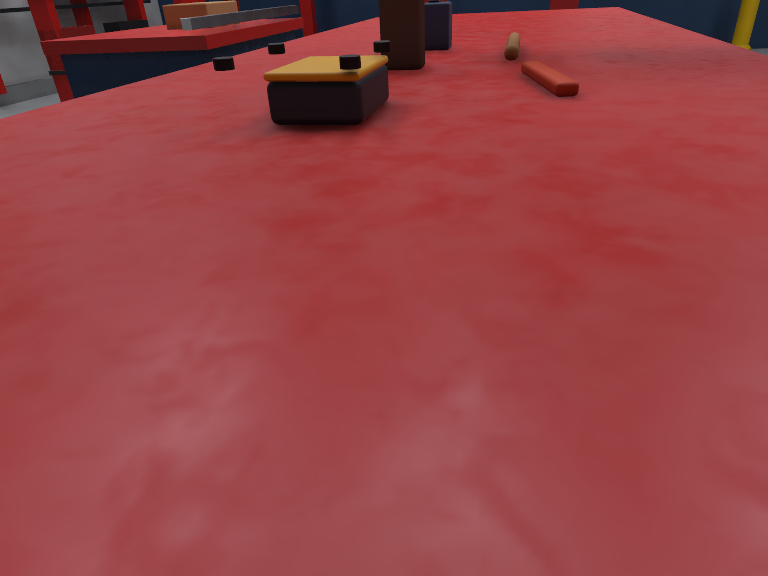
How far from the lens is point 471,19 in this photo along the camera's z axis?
67.76 inches

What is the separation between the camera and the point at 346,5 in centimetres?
784.4

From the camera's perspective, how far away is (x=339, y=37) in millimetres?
1357

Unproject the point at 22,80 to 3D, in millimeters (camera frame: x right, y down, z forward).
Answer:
(-4202, -2412, 6228)

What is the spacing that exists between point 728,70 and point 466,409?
694 millimetres

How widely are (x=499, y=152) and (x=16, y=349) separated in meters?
0.32

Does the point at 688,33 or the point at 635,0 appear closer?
the point at 688,33

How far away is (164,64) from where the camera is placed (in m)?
2.13

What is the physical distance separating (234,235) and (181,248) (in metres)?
0.03

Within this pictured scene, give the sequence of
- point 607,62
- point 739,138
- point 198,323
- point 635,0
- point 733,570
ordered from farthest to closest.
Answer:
point 635,0 > point 607,62 > point 739,138 > point 198,323 > point 733,570

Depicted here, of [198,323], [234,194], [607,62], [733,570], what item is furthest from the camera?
[607,62]

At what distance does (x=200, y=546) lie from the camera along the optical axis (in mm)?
123

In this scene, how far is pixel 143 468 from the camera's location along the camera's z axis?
14.4cm

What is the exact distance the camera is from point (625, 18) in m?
1.44

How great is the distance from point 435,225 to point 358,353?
115 millimetres

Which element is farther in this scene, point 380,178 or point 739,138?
point 739,138

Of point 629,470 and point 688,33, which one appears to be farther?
point 688,33

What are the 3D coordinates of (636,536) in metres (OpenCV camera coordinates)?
(0.057, 0.056, 0.120)

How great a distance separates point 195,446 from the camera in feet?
0.49

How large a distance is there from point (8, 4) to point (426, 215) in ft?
25.45

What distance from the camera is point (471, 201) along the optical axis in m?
0.31

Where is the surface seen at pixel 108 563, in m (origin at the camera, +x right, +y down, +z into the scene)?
(-0.062, 0.062, 0.121)

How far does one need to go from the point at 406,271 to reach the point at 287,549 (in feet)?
0.45
